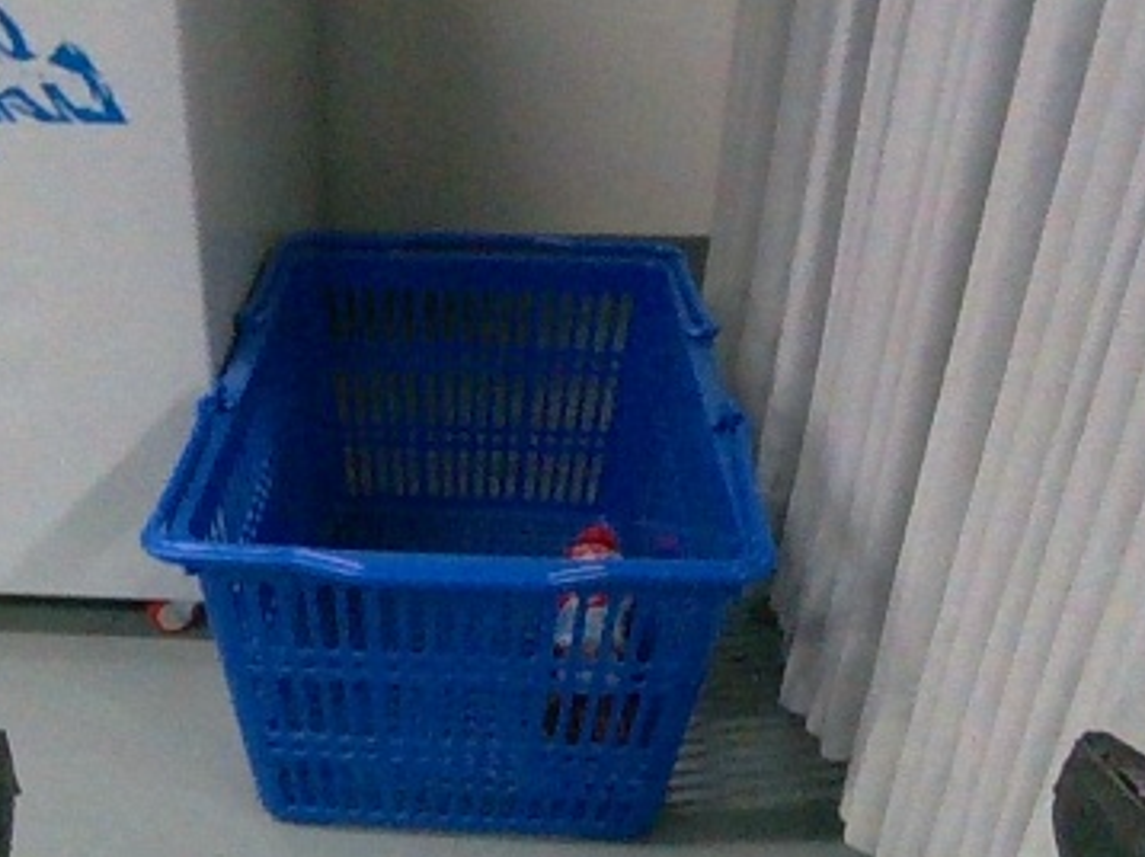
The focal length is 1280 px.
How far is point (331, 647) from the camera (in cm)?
72.7
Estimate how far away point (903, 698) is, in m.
0.694
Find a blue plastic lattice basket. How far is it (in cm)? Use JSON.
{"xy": [420, 705], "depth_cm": 74.9}
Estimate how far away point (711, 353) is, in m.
0.818
